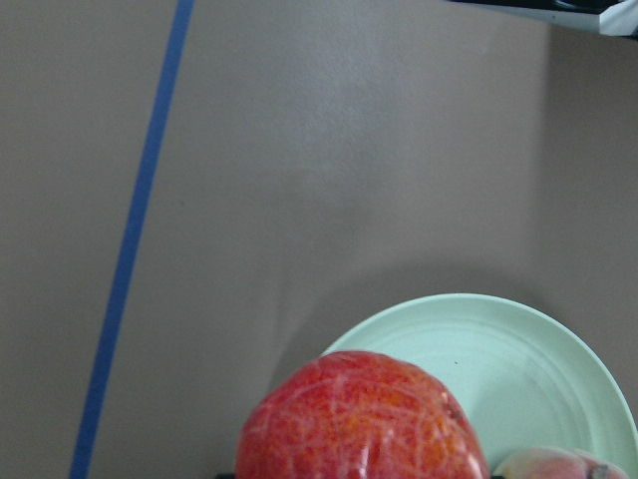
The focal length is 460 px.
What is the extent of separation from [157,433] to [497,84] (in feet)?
1.046

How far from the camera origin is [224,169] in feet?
0.964

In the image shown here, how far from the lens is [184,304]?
28.3cm

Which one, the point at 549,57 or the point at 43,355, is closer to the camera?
the point at 43,355

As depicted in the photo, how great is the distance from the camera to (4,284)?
27.2 centimetres

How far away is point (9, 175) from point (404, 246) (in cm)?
24.9

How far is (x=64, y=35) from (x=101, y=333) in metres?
0.189

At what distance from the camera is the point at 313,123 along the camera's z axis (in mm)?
304

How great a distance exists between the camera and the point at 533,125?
0.322 m

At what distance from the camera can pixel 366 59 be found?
31.3cm

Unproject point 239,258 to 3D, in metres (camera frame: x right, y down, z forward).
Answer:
(-0.050, 0.013, 0.290)

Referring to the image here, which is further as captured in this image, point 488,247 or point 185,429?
point 488,247

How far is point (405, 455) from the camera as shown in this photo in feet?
0.569

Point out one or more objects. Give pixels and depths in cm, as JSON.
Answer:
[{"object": "pomegranate", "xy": [364, 420], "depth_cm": 18.0}]

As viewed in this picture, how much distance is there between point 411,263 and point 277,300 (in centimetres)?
9.0

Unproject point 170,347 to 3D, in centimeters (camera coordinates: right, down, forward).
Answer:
(-9.0, 6.7, 28.0)

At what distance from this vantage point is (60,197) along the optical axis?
11.04 inches

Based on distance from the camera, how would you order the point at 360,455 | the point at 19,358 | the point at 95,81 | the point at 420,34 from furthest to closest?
the point at 420,34, the point at 95,81, the point at 19,358, the point at 360,455
